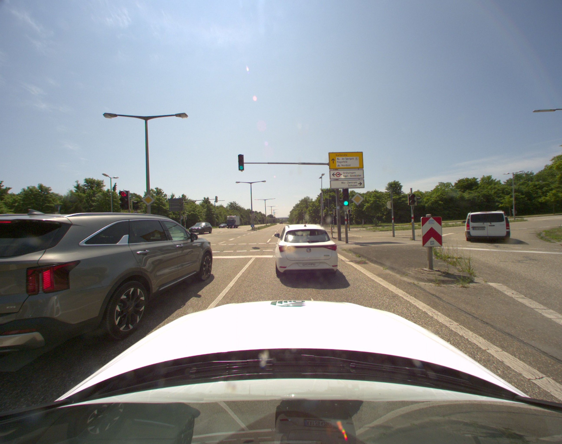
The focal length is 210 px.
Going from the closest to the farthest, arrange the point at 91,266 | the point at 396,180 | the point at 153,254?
the point at 91,266 < the point at 153,254 < the point at 396,180

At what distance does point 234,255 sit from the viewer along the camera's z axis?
970cm

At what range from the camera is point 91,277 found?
2.38 m

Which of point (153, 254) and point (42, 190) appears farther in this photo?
point (42, 190)

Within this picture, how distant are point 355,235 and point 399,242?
21.4ft

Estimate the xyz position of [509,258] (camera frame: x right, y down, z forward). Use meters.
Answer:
(7.88, 1.32, 7.37)

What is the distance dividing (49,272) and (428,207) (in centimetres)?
6397

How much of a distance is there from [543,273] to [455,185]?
74226 millimetres

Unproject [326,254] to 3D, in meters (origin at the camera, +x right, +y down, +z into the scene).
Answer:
(1.01, 0.82, 5.12)

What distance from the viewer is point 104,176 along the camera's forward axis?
979 inches

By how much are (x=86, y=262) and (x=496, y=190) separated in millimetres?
76876

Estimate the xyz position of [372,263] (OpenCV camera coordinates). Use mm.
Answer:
(3041, 1466, 7281)

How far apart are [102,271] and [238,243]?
13.0 metres

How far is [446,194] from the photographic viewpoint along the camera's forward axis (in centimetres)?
5523

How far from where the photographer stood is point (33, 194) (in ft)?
131

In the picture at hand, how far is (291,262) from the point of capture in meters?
5.06

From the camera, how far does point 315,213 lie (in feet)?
205

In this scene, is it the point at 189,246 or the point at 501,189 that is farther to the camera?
the point at 501,189

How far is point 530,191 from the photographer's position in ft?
178

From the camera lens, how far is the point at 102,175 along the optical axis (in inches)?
966

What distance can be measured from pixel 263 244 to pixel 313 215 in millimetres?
48401

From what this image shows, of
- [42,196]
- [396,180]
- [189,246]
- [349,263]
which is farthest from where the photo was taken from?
[396,180]

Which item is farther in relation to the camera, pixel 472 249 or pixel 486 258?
pixel 472 249
